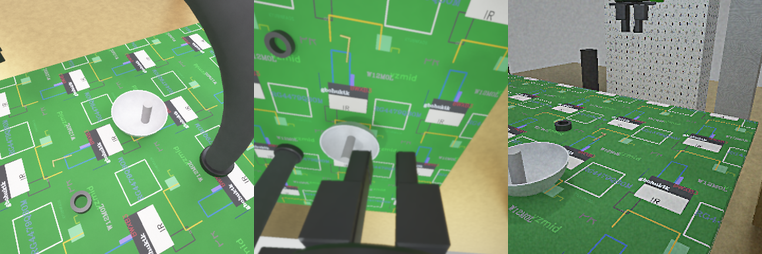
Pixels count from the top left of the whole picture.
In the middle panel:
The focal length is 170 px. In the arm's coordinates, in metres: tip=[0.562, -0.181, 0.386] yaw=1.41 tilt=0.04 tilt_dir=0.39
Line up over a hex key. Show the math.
Hex key: pixel (348, 46)
Spot straight below the gripper: (391, 44)
Error right in the image ≈ -0.091 m
Error up in the image ≈ -0.003 m
Image right, in the arm's axes = (cos(yaw), sin(yaw)) = (cos(1.41), sin(1.41)) = (0.160, 0.987)
Image up, in the arm's axes = (-sin(yaw), cos(yaw)) = (-0.987, 0.160)
Move = error right * image right + error up * image up = -0.091 * (0.160, 0.987) + (-0.003) * (-0.987, 0.160) = (-0.012, -0.090) m
New position = tip + move = (0.562, -0.181) + (-0.012, -0.090) = (0.550, -0.271) m
Length of the move = sqrt((-0.012)^2 + (-0.090)^2) = 0.091 m
Lined up before the move (within 0.02 m)? 0.091 >= 0.02, so no
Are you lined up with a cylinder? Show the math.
Cylinder: pixel (347, 148)
Spot straight below the gripper: (391, 44)
Error right in the image ≈ -0.124 m
Error up in the image ≈ -0.265 m
Image right, in the arm's axes = (cos(yaw), sin(yaw)) = (cos(1.41), sin(1.41)) = (0.160, 0.987)
Image up, in the arm's axes = (-sin(yaw), cos(yaw)) = (-0.987, 0.160)
Move = error right * image right + error up * image up = -0.124 * (0.160, 0.987) + (-0.265) * (-0.987, 0.160) = (0.242, -0.165) m
New position = tip + move = (0.562, -0.181) + (0.242, -0.165) = (0.804, -0.346) m
Length of the move = sqrt(0.242^2 + (-0.165)^2) = 0.293 m
Lined up (within 0.02 m)? 0.293 >= 0.02, so no
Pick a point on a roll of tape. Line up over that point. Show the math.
Roll of tape: pixel (275, 48)
Spot straight below the gripper: (391, 44)
Error right in the image ≈ -0.242 m
Error up in the image ≈ -0.005 m
Image right, in the arm's axes = (cos(yaw), sin(yaw)) = (cos(1.41), sin(1.41)) = (0.160, 0.987)
Image up, in the arm's axes = (-sin(yaw), cos(yaw)) = (-0.987, 0.160)
Move = error right * image right + error up * image up = -0.242 * (0.160, 0.987) + (-0.005) * (-0.987, 0.160) = (-0.034, -0.240) m
New position = tip + move = (0.562, -0.181) + (-0.034, -0.240) = (0.528, -0.421) m
Length of the move = sqrt((-0.034)^2 + (-0.240)^2) = 0.242 m
Lined up before the move (within 0.02 m)? 0.242 >= 0.02, so no
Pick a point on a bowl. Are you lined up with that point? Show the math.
Bowl: pixel (340, 136)
Spot straight below the gripper: (391, 44)
Error right in the image ≈ -0.159 m
Error up in the image ≈ -0.267 m
Image right, in the arm's axes = (cos(yaw), sin(yaw)) = (cos(1.41), sin(1.41)) = (0.160, 0.987)
Image up, in the arm's axes = (-sin(yaw), cos(yaw)) = (-0.987, 0.160)
Move = error right * image right + error up * image up = -0.159 * (0.160, 0.987) + (-0.267) * (-0.987, 0.160) = (0.238, -0.200) m
New position = tip + move = (0.562, -0.181) + (0.238, -0.200) = (0.800, -0.381) m
Length of the move = sqrt(0.238^2 + (-0.200)^2) = 0.311 m
Lined up (within 0.02 m)? 0.311 >= 0.02, so no
